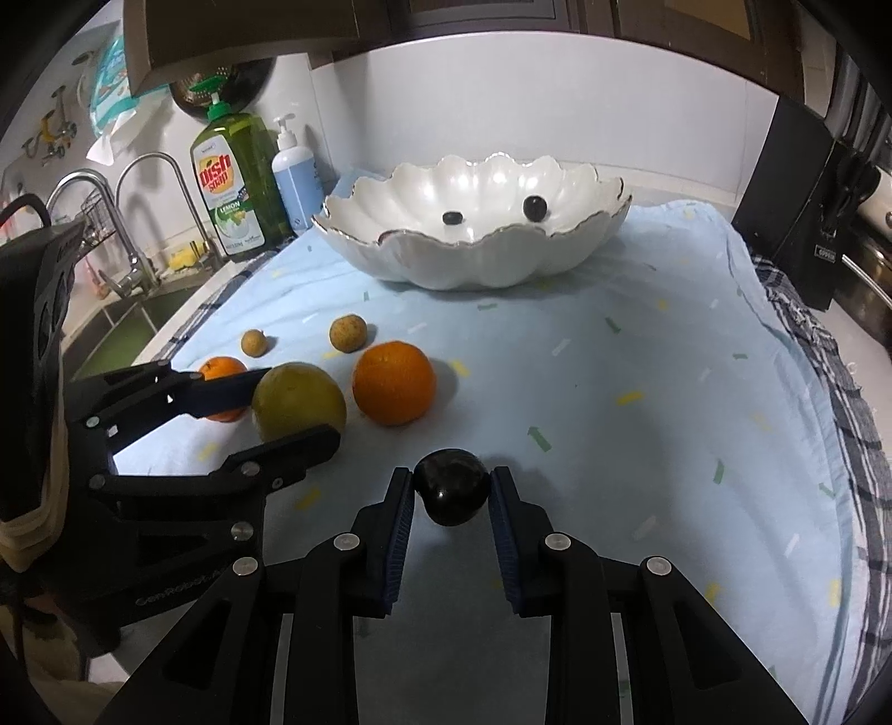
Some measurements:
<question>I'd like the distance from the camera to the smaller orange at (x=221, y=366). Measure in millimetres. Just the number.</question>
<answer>189</answer>
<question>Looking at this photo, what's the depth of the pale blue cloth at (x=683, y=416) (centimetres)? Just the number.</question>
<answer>15.5</answer>
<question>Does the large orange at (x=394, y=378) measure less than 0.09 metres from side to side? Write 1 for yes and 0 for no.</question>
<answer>1</answer>
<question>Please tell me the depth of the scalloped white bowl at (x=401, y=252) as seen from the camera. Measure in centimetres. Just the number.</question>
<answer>20.1</answer>
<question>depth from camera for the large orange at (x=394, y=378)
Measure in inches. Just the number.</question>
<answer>6.5</answer>
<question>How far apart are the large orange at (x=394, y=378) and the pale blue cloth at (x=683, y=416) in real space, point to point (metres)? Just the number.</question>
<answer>0.154</answer>
